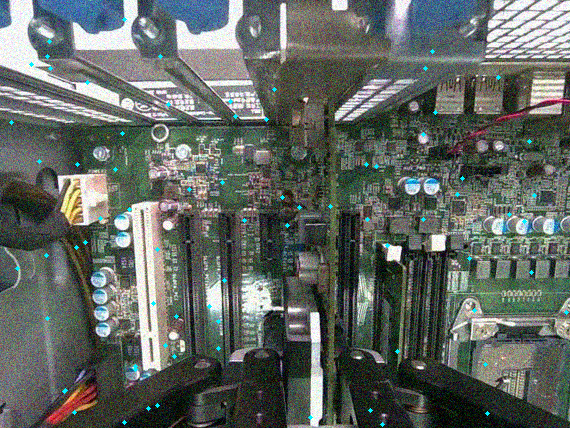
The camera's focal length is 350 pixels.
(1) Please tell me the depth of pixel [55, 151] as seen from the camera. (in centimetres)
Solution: 16.7 centimeters
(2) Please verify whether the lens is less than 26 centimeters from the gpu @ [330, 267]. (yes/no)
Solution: yes
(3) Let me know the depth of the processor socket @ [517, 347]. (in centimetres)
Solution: 19.1 centimeters
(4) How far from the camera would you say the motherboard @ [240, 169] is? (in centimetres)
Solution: 17.9 centimeters
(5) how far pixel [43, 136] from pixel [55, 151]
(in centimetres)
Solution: 1.0 centimeters
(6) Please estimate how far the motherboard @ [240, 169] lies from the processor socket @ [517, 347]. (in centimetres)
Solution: 17.9 centimeters
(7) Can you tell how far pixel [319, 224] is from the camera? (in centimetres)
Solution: 12.8 centimeters
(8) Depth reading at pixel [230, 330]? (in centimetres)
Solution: 19.0 centimeters
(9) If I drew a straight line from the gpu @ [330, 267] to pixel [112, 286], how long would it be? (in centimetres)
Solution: 12.7 centimeters
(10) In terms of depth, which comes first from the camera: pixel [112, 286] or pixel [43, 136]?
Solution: pixel [43, 136]
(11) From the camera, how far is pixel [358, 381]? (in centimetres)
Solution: 9.1 centimeters
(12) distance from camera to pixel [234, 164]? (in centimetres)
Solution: 17.8 centimeters
